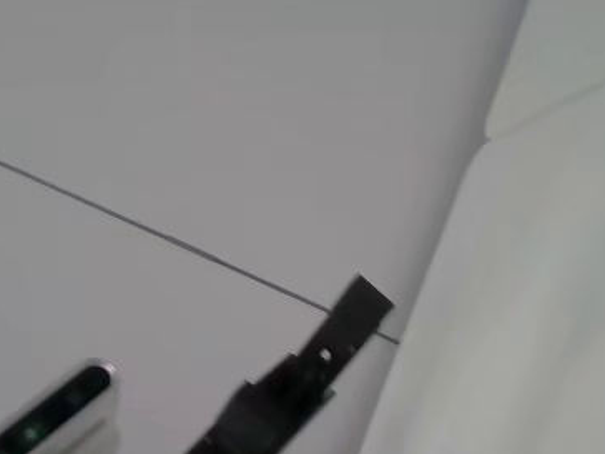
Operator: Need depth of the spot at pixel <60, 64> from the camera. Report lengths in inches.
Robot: 35.2in
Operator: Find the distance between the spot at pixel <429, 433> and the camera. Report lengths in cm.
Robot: 77.0cm
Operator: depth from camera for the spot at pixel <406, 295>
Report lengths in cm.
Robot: 93.3cm
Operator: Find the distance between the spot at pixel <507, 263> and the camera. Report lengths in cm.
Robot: 76.6cm
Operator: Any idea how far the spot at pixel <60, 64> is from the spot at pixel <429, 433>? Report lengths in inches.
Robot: 17.7in
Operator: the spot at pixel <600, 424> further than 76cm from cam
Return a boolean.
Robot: False
